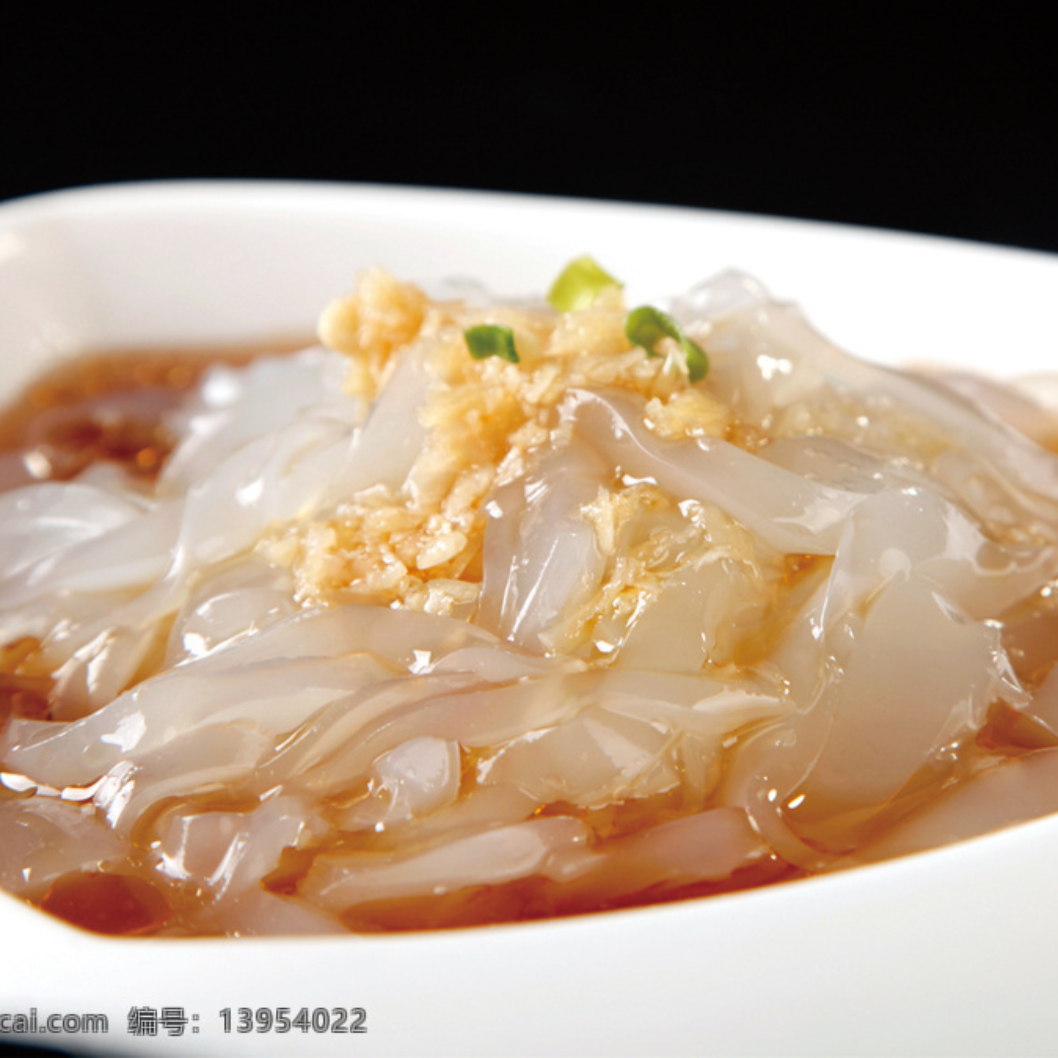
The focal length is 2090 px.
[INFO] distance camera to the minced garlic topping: 21 centimeters
